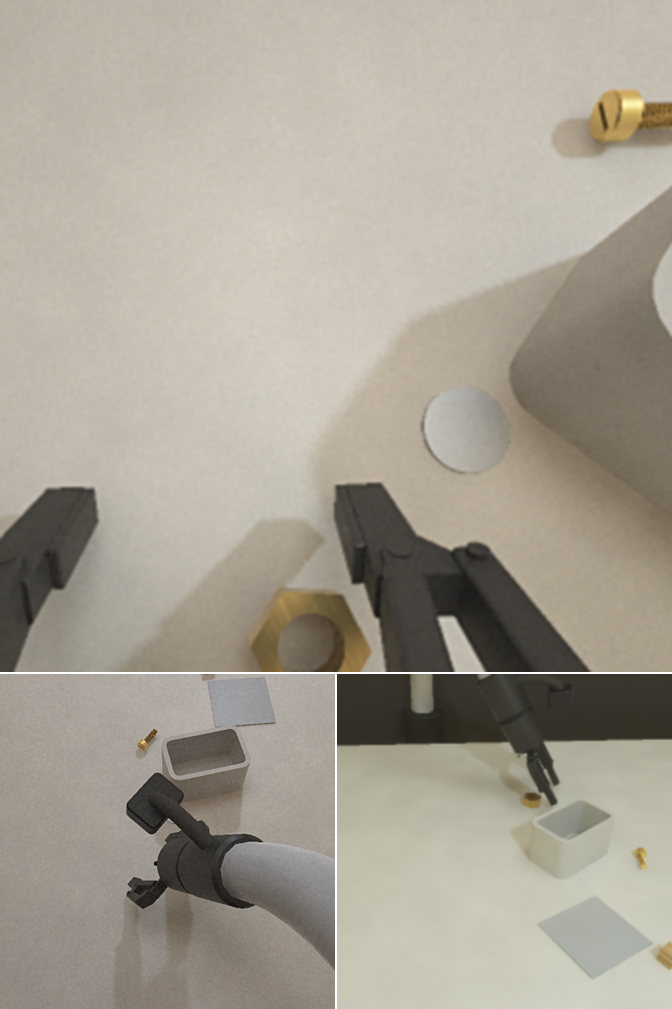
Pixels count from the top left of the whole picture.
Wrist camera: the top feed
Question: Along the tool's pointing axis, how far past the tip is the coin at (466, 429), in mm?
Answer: 23 mm

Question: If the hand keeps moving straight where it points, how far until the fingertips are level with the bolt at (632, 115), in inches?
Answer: 2.7 in

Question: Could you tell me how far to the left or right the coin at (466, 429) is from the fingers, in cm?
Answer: 7.1 cm right

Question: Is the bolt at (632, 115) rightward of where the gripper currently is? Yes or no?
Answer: yes

